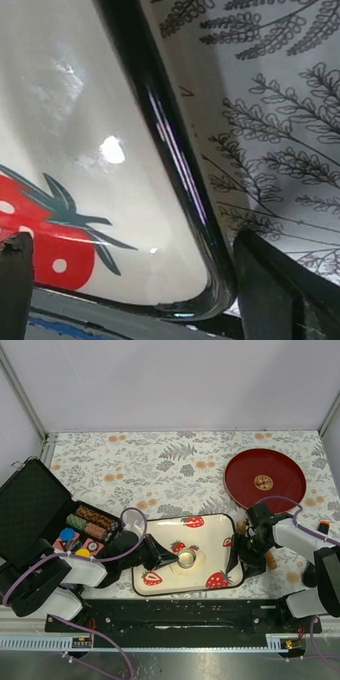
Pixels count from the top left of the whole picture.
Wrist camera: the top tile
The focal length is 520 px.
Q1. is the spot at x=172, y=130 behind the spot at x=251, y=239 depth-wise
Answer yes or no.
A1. no

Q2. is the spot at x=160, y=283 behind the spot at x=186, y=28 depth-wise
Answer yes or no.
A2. yes

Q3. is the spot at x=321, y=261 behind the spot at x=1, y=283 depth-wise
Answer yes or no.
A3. yes

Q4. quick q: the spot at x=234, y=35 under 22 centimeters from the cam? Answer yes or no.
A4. yes

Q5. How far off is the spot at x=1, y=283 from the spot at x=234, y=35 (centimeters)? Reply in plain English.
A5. I'd say 7.0 centimeters.

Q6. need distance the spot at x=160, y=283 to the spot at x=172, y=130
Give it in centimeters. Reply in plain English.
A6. About 7.6 centimeters, straight-line.

